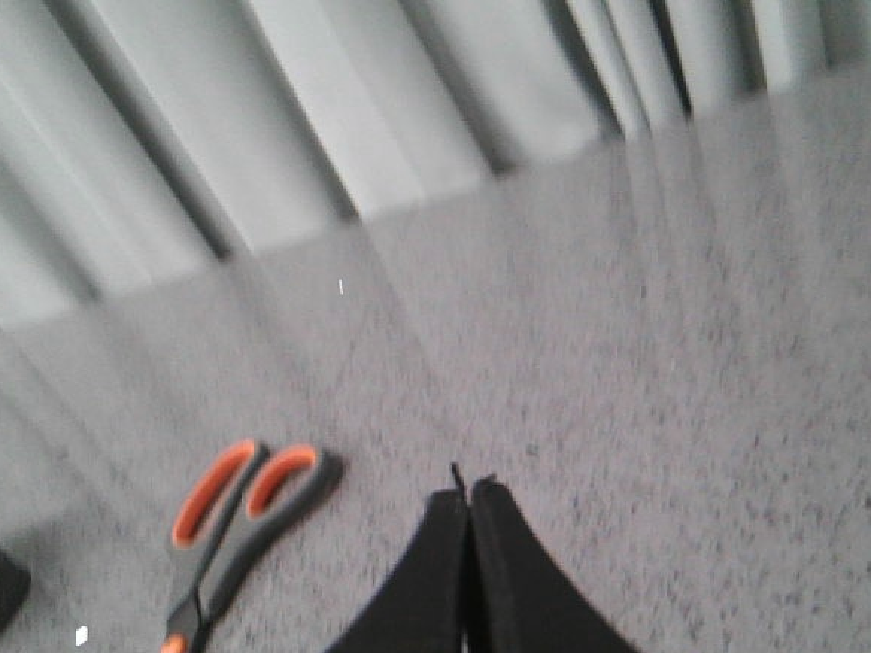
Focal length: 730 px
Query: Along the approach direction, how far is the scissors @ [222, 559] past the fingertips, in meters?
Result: roughly 0.163 meters
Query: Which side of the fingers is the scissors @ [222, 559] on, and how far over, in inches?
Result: 4.1 inches left
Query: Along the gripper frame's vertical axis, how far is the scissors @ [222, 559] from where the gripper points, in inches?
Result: 4.9 inches down
